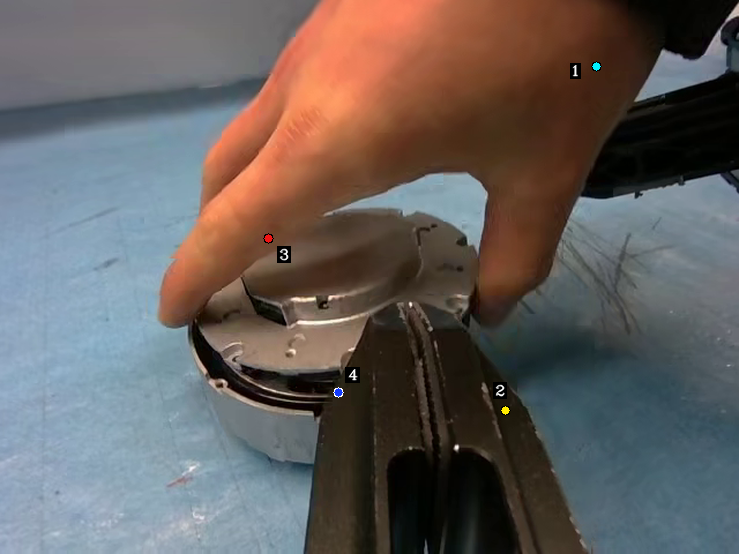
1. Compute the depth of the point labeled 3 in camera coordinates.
Approximately 12.0 cm
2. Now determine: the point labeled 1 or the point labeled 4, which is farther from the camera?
The point labeled 1
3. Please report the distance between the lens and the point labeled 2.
Approximately 6.5 cm
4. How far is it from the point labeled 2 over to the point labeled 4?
Approximately 2.5 cm
